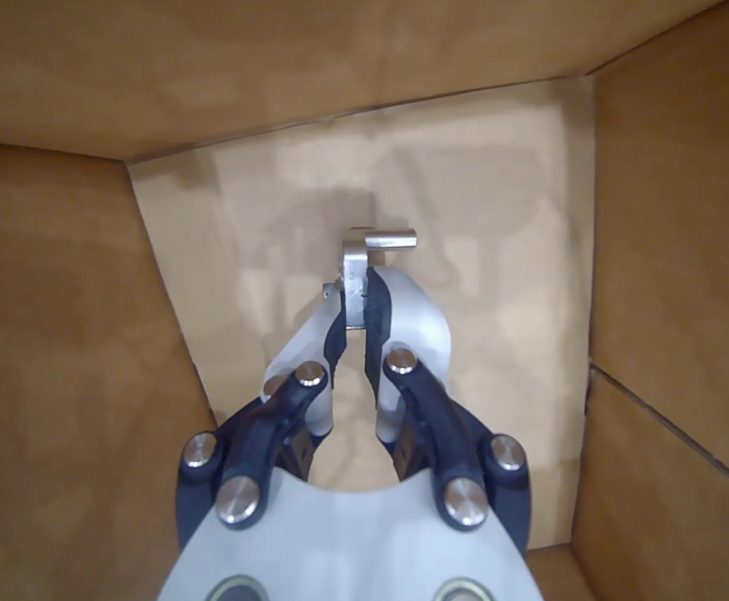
the box floor at (508, 213) → the surface at (561, 96) length (mm) = 53
the box floor at (508, 213) observed depth (mm) = 135
the surface at (314, 270) z-depth (mm) = 148
d(the surface at (410, 39), the surface at (376, 106)) (mm) = 51
distance from camera to the surface at (561, 96) (mm) = 118
